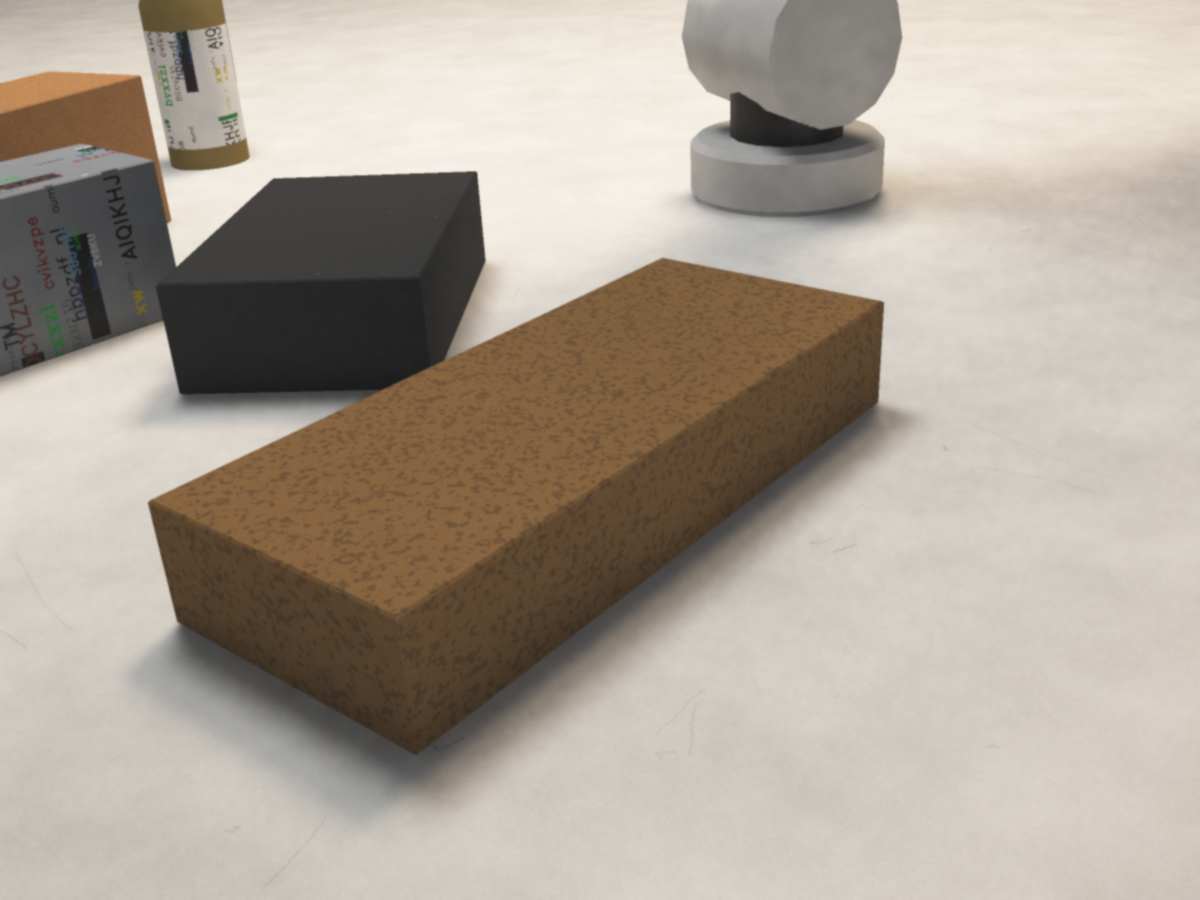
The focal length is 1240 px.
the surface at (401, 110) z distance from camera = 102.6 cm
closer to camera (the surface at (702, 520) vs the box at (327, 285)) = the surface at (702, 520)
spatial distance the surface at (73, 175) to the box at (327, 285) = 15.3 cm
